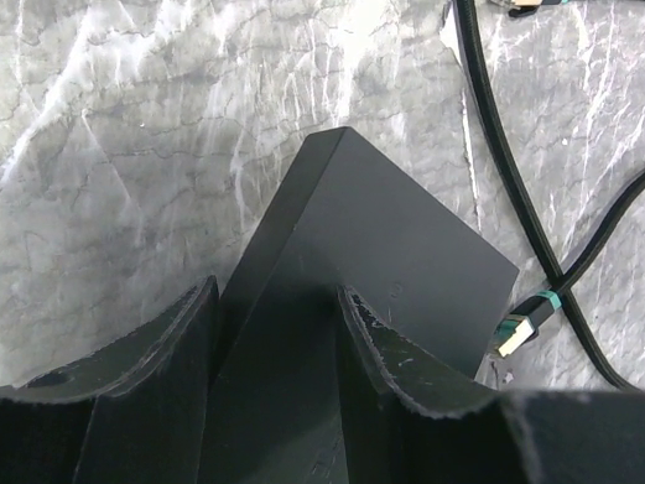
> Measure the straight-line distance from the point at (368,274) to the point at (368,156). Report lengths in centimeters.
3.8 centimeters
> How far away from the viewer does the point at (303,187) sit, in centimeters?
15.0 centimeters
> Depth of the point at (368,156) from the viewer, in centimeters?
15.5 centimeters
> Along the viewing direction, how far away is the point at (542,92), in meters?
0.236 meters
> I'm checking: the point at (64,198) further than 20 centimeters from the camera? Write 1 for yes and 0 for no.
0
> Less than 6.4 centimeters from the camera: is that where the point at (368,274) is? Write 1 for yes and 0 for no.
0
